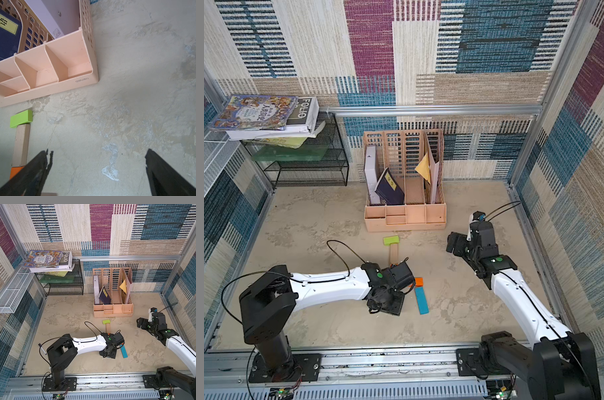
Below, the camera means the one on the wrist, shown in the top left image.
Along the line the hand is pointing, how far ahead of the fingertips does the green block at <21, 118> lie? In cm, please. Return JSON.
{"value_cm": 17.3}

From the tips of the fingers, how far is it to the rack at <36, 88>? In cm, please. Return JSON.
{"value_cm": 23.1}

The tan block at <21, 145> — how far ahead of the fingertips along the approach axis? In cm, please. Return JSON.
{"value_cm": 12.5}

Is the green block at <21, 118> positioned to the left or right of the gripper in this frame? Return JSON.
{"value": "left"}

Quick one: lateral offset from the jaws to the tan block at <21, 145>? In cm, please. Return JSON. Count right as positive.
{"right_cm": -18.4}

